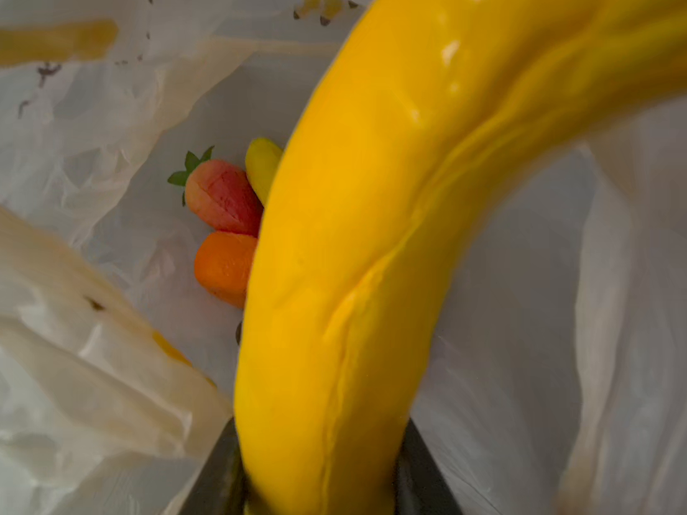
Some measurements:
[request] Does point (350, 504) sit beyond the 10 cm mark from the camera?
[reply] no
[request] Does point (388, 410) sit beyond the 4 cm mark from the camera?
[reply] yes
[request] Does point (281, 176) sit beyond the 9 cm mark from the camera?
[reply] no
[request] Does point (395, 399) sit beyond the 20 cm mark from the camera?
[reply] no
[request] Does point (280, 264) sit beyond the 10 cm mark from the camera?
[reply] no
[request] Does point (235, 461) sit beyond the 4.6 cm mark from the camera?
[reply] yes
